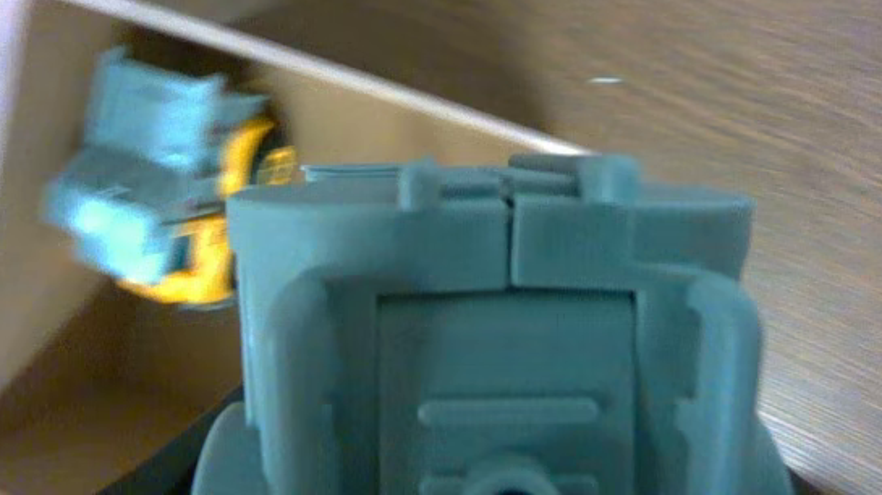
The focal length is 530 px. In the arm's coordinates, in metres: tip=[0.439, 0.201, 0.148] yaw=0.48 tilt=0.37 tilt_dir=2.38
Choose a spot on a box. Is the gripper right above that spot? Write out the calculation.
Box: pixel (78, 371)
Going straight down, the gripper lands at: (440, 394)
Error right in the picture ≈ -0.191 m
Error up in the picture ≈ -0.058 m, ignoring height (the point only appears above the landing spot because of the viewpoint)
Picture right, in the arm's axes = (cos(yaw), sin(yaw)) = (cos(0.48), sin(0.48)) = (0.887, 0.462)
Picture up, in the arm's axes = (-sin(yaw), cos(yaw)) = (-0.462, 0.887)
Move = error right * picture right + error up * picture up = -0.191 * (0.887, 0.462) + (-0.058) * (-0.462, 0.887) = (-0.143, -0.140) m
Goal = tip + move = (0.439, 0.201) + (-0.143, -0.140) = (0.296, 0.061) m
Distance to move = sqrt((-0.143)^2 + (-0.140)^2) = 0.200 m
Lined up (within 0.02 m)? 0.200 >= 0.02, so no
